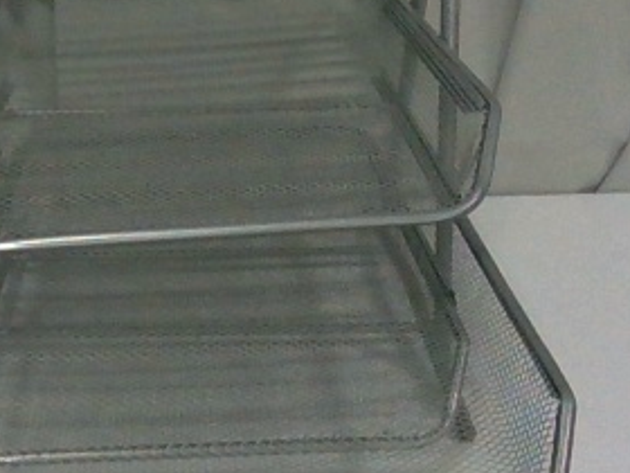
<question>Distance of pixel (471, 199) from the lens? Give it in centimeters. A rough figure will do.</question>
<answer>38 cm</answer>
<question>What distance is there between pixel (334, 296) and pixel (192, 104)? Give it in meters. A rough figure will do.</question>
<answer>0.19 m</answer>
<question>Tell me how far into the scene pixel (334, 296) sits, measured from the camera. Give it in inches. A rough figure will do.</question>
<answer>25 in</answer>
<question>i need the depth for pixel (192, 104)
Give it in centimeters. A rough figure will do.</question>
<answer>69 cm</answer>
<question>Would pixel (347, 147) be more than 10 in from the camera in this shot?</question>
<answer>Yes</answer>
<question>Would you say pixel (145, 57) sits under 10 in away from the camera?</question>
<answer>No</answer>
